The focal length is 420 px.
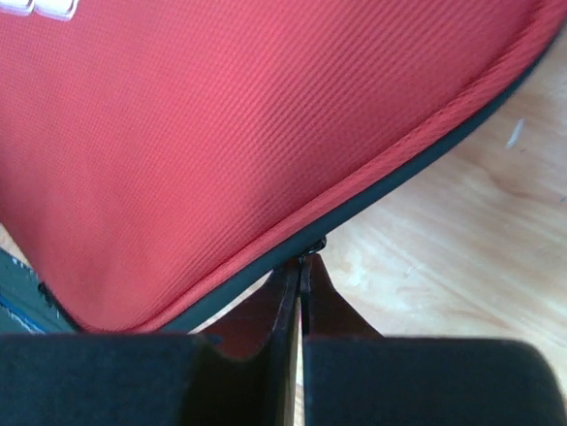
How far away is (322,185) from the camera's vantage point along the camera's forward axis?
0.356 ft

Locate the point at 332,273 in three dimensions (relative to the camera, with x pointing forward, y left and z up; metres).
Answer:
(0.228, -0.028, -0.033)

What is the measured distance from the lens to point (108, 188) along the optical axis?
0.146 m

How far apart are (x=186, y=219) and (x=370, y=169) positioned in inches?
2.25

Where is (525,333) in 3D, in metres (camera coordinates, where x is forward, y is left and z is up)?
(0.188, -0.115, -0.057)

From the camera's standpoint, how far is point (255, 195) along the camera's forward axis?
0.112 m

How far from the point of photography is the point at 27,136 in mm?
167

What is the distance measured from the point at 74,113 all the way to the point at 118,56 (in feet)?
0.107

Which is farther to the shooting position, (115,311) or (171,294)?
(115,311)

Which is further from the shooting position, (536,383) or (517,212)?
(517,212)

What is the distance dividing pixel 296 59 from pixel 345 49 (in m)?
0.012

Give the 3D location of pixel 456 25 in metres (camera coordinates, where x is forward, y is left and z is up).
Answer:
(0.093, -0.041, 0.044)

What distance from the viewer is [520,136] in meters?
0.158

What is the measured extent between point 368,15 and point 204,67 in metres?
0.044

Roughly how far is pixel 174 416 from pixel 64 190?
152 millimetres

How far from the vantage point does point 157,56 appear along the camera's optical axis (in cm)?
11.8

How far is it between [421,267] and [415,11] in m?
0.135

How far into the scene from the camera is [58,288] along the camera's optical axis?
182mm

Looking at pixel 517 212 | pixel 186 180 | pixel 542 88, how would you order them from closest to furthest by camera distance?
1. pixel 186 180
2. pixel 542 88
3. pixel 517 212

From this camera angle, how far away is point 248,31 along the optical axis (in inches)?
4.06

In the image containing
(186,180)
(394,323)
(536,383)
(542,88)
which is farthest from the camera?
(394,323)

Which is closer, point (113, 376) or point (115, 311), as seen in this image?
point (113, 376)

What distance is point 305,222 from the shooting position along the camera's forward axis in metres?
0.112
